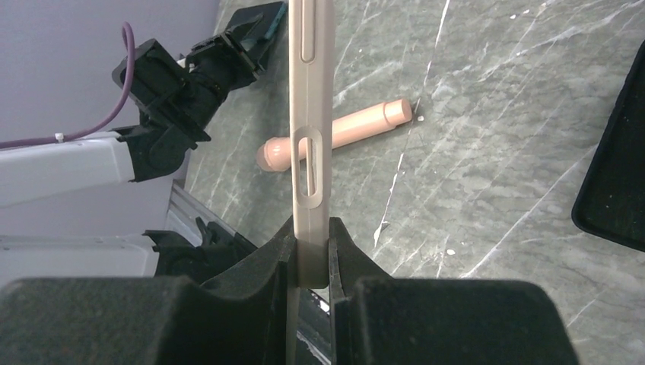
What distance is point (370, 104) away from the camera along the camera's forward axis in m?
0.401

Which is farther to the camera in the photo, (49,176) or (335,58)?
(335,58)

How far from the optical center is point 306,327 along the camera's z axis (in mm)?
453

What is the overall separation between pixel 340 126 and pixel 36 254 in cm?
36.3

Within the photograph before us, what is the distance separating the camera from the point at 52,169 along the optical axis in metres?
0.338

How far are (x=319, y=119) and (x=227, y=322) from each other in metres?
0.066

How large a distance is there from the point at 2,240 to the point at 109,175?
0.121 metres

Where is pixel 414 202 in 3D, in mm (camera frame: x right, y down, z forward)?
(93, 23, 356)

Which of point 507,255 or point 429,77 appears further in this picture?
point 429,77

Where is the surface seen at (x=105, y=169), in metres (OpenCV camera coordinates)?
(-0.253, -0.012, 0.370)

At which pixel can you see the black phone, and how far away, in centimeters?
(616, 151), 24.3 centimeters

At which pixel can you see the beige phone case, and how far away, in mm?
(310, 114), 99 mm

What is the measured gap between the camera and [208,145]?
665 millimetres

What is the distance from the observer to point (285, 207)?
1.634 ft

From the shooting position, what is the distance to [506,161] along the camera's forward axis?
29.7 centimetres

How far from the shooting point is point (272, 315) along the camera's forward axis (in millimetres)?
71

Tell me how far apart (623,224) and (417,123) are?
0.193 m

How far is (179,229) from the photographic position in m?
0.728

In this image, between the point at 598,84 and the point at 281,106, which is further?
the point at 281,106
